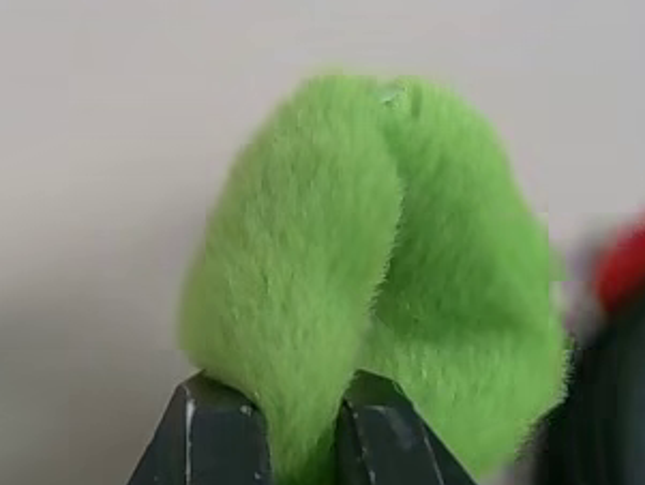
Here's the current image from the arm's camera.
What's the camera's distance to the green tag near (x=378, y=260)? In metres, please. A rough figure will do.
0.09 metres from the camera.

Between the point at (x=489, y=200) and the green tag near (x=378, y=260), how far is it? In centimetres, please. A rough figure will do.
Best guess: 2 centimetres.

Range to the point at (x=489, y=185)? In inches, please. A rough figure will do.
The camera is 4 inches from the point at (x=489, y=185).

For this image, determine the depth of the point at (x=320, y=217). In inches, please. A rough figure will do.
Its depth is about 3 inches.

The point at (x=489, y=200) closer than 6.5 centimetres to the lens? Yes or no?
no

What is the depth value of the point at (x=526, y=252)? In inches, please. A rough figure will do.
Approximately 4 inches.

